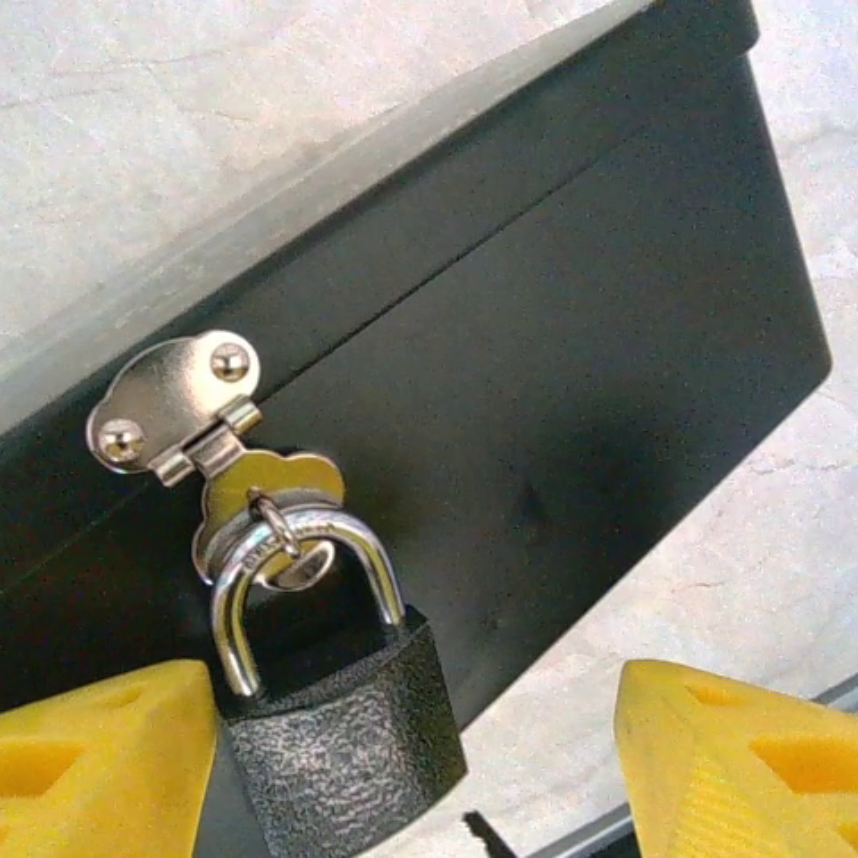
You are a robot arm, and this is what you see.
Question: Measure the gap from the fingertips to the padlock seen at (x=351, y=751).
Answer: 12 mm

